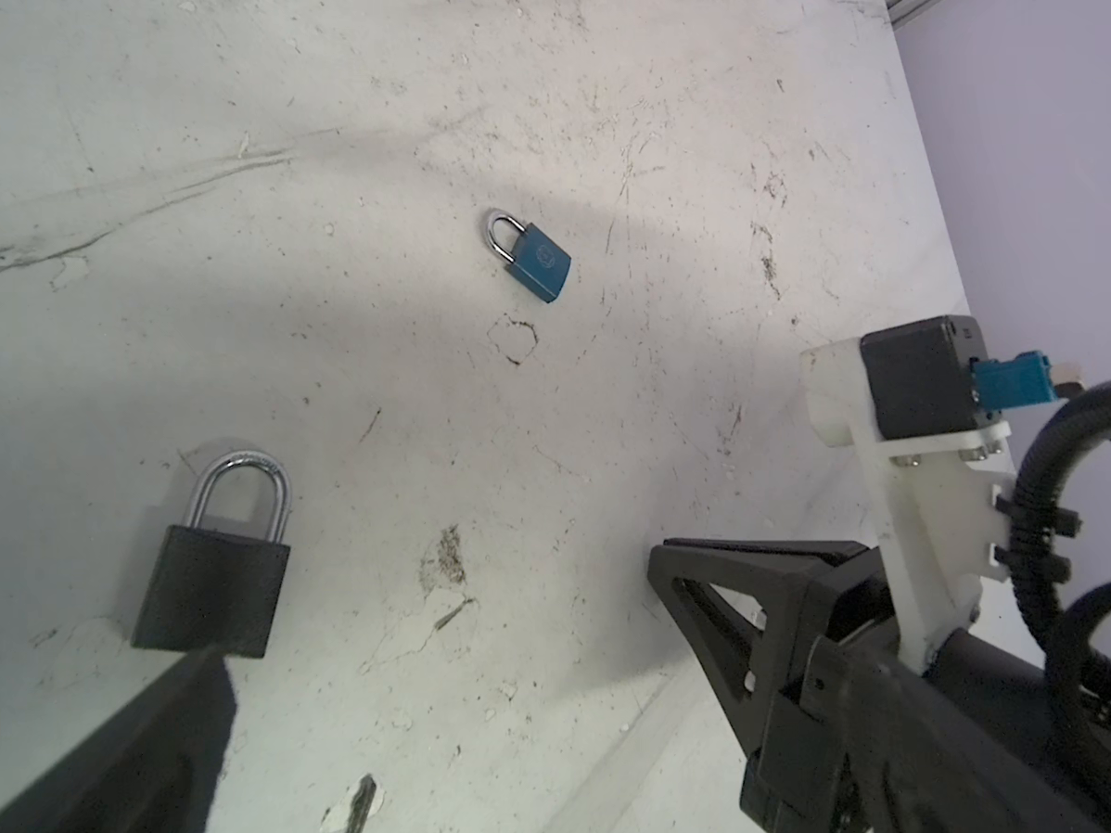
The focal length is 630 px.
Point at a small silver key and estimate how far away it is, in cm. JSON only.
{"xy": [366, 787], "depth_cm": 18.5}
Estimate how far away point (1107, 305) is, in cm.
58.4
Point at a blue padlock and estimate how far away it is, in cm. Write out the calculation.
Location: (539, 264)
Edge pixels: (486, 216), (562, 284)
Size in the image = √((562 - 486)² + (284 - 216)²) = 102 px
Physical size ≈ 4.3 cm
Depth = focal length × physical size / size in the image = 630 × 4.3 / 102 = 26.6 cm
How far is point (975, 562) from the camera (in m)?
0.18
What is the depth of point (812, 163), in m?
0.48
